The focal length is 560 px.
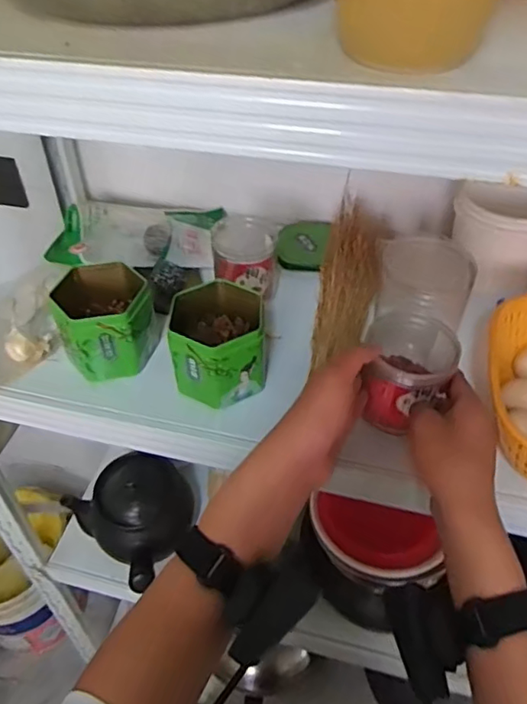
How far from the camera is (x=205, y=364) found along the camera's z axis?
0.552 m

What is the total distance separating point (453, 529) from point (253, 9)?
0.387m

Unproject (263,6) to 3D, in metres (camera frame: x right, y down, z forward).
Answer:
(0.000, -0.238, 0.380)

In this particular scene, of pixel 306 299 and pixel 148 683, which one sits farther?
pixel 306 299

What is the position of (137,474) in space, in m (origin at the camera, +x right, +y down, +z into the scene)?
(-0.202, 0.196, 0.909)

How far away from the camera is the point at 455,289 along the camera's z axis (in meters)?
0.602

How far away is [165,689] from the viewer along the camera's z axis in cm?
38.0

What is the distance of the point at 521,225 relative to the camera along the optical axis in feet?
2.197

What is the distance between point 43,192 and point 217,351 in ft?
1.804

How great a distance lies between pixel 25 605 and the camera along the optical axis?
122.9cm

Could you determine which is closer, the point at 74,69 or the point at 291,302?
the point at 74,69

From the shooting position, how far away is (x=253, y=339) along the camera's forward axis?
21.87 inches

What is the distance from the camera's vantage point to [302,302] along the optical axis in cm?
72.7

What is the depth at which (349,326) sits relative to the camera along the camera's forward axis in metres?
0.615

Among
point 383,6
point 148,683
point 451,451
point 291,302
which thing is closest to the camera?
point 383,6

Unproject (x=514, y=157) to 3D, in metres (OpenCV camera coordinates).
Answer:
(0.139, -0.108, 0.311)

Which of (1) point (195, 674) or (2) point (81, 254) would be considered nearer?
(1) point (195, 674)

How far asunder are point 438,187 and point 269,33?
0.356 metres

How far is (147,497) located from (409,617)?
582 mm

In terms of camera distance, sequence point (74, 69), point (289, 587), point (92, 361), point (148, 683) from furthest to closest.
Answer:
point (289, 587) > point (92, 361) > point (148, 683) > point (74, 69)

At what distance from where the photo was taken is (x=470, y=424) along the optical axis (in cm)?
44.5

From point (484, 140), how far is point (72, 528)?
89.3 cm
